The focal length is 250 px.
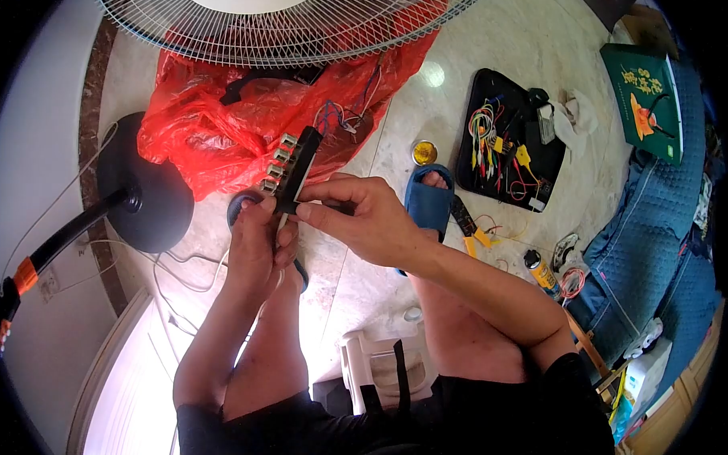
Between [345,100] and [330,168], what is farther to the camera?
[330,168]

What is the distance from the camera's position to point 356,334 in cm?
71.0

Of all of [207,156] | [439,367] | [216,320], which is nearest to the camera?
[216,320]

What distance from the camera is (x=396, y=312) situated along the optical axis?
0.69 m

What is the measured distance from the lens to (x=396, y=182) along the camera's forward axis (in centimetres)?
51.7

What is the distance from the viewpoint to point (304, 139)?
8.61 inches

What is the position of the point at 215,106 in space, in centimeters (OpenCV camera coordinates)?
(-19.2, -16.1, 24.9)

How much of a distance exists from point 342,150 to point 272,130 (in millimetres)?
119

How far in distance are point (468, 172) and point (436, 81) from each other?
8.26 inches

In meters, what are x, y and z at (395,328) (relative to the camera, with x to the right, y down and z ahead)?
(0.103, 0.324, 0.735)

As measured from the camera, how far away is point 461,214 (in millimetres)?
564

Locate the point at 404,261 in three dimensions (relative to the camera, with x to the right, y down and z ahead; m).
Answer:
(0.038, 0.032, 0.224)

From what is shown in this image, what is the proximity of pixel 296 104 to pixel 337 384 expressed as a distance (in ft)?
3.24

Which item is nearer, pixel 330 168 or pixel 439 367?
pixel 439 367

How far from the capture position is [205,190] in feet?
1.12

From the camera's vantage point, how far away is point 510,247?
64.7 cm

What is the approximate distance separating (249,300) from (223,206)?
0.34m

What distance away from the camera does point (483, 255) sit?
0.64m

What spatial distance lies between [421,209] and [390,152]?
13.3 centimetres

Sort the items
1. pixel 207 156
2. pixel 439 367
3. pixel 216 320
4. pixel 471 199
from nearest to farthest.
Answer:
pixel 216 320
pixel 439 367
pixel 207 156
pixel 471 199

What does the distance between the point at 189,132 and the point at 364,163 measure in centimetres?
33.8

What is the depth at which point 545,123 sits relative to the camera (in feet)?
1.47
